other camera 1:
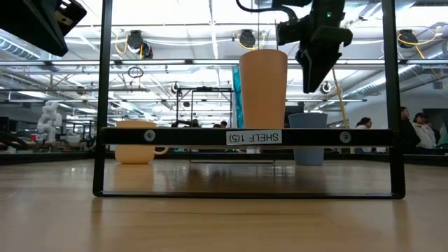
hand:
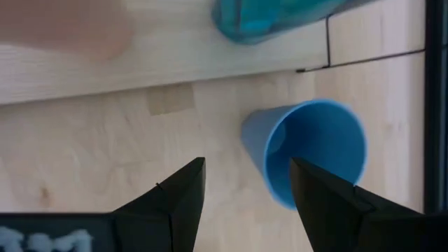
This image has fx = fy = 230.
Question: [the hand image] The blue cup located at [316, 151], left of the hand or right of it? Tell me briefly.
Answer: With the gripper as reference, the blue cup located at [316, 151] sits to the right.

